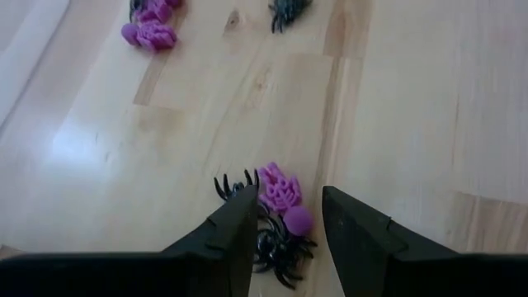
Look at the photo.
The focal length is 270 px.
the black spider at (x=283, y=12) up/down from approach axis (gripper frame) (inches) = up 3.1
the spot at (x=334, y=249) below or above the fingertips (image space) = below
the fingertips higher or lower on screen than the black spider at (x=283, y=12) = lower
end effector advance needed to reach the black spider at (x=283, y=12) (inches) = 3.3
